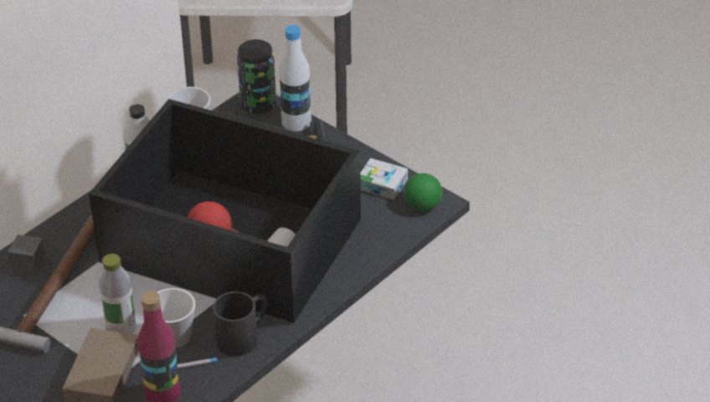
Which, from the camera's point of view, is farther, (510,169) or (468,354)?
(510,169)

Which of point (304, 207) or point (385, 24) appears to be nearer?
point (304, 207)

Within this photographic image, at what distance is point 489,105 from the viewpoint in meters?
4.447

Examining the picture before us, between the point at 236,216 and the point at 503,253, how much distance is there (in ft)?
3.309

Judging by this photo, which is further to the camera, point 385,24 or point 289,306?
point 385,24

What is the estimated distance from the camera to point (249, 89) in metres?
3.399

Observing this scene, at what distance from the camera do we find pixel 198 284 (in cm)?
303.4

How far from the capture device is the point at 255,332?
2.934 meters

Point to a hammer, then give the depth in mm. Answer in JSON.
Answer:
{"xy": [47, 296], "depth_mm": 3018}

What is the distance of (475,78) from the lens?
4.538m

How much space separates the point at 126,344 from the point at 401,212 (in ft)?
2.024

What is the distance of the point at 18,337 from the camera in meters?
2.940

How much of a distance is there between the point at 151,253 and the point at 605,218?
1459mm

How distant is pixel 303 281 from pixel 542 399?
2.954 ft

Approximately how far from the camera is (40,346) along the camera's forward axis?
2.929 m

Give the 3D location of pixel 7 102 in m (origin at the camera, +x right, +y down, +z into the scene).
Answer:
(-0.688, -0.195, 3.319)

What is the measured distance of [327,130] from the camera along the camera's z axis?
11.167ft

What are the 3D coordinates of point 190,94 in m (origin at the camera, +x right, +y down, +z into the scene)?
(-0.331, -0.215, 3.370)
